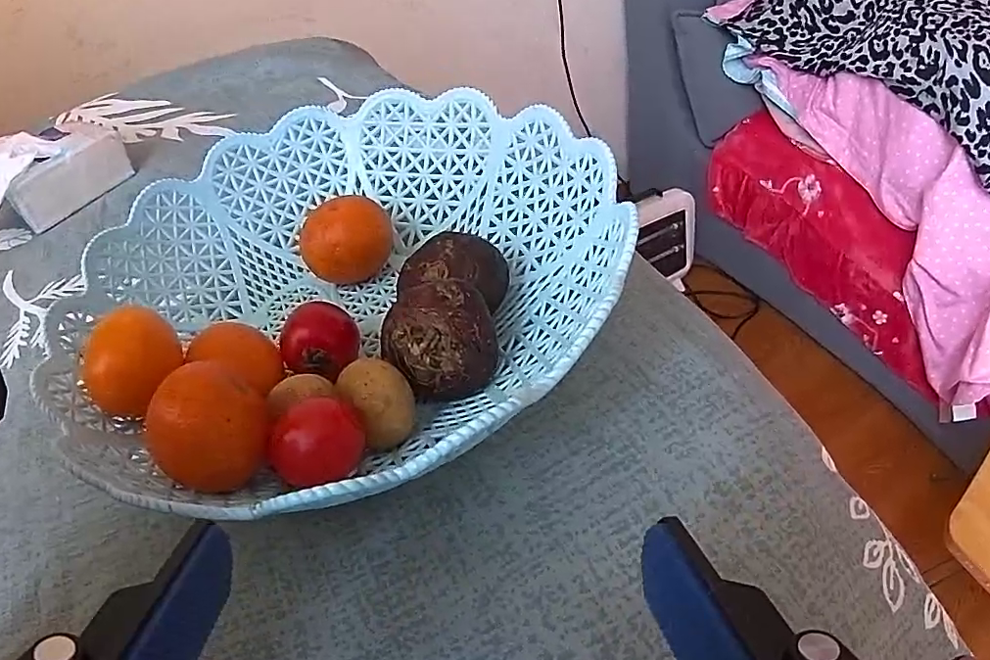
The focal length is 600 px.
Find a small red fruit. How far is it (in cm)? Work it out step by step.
Location: (315, 444)
Opposite edges: (268, 453), (362, 429)
Span in the image = sqrt((362 - 268)^2 + (453 - 429)^2) = 97 px
Physical span ≈ 2.7 cm
Depth = focal length * physical span / span in the image = 600 * 2.7 / 97 = 16.7 cm
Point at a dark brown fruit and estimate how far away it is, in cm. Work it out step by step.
Location: (440, 338)
Opposite edges: (430, 282), (446, 400)
Span in the image = sqrt((446 - 430)^2 + (400 - 282)^2) = 119 px
Physical span ≈ 3.7 cm
Depth = focal length * physical span / span in the image = 600 * 3.7 / 119 = 18.7 cm
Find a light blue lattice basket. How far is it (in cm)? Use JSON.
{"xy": [206, 249], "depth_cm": 26.2}
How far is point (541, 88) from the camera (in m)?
1.32
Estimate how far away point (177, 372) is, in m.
0.16
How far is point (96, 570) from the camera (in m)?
0.17
